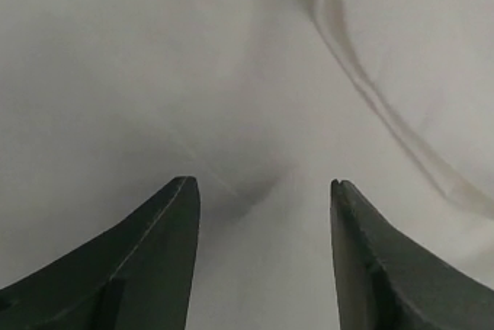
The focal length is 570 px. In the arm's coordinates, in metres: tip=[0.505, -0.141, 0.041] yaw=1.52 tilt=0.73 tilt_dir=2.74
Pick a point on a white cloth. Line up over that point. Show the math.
White cloth: at (60, 32)
Where the gripper would land: (240, 162)
Gap right in the image ≈ -0.049 m
Gap up in the image ≈ 0.040 m
Image right, in the arm's axes = (cos(yaw), sin(yaw)) = (cos(1.52), sin(1.52)) = (0.051, 0.999)
Image up, in the arm's axes = (-sin(yaw), cos(yaw)) = (-0.999, 0.051)
Move = gap right × image right + gap up × image up = -0.049 × (0.051, 0.999) + 0.040 × (-0.999, 0.051) = (-0.042, -0.047) m
Goal = tip + move = (0.505, -0.141) + (-0.042, -0.047) = (0.463, -0.188) m
Length of the move = √((-0.042)² + (-0.047)²) = 0.063 m
Lined up already (within 0.02 m)? 0.063 ≥ 0.02, so no
